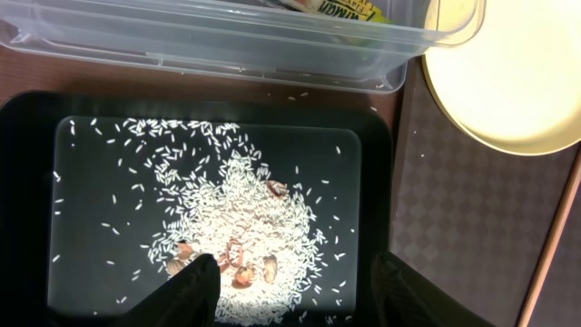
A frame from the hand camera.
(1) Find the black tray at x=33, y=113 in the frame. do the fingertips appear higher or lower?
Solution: Lower
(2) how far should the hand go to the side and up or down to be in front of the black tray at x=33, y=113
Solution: Left: 18.3 centimeters, then up: 1.4 centimeters
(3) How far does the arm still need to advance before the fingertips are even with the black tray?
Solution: 12.9 centimeters
